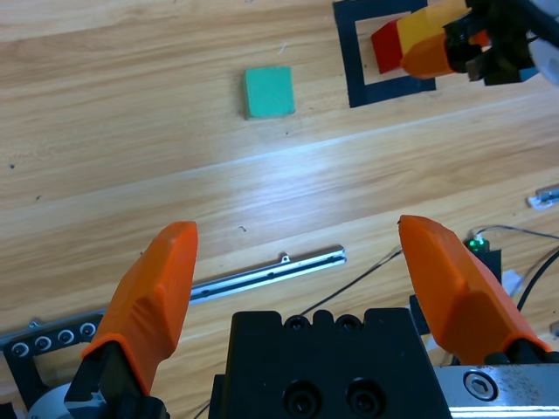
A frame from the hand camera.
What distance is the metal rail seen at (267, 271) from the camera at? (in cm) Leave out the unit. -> 36.0
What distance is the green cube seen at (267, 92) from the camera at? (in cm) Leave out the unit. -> 29.8
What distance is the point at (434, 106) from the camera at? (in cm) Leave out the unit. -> 37.4
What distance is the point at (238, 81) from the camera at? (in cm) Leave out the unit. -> 33.1
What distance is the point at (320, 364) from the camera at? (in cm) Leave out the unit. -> 6.6
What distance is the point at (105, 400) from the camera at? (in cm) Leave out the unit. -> 7.2
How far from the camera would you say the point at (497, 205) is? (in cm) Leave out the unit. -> 41.1
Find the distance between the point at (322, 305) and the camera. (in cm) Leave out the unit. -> 38.8
